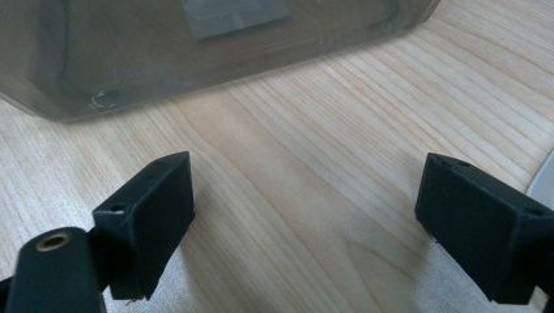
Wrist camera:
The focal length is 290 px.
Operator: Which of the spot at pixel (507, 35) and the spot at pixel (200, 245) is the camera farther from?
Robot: spot at pixel (507, 35)
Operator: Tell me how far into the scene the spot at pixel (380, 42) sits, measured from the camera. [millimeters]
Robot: 141
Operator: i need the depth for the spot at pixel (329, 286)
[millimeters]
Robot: 90
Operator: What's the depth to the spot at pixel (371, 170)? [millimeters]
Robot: 108
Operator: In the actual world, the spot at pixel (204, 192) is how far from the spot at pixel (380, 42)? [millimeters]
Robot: 111
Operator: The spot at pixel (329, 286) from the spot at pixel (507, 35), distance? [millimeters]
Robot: 152
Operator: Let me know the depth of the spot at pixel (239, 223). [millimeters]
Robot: 99
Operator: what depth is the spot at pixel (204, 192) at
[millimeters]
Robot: 105
